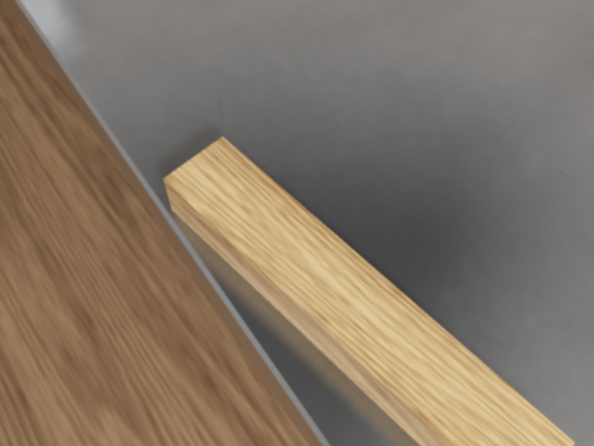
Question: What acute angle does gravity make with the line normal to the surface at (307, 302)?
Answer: 1 deg

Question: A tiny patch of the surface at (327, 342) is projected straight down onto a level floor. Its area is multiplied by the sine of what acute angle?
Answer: 0 deg

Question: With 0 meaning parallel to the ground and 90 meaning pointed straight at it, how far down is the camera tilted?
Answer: 57 deg

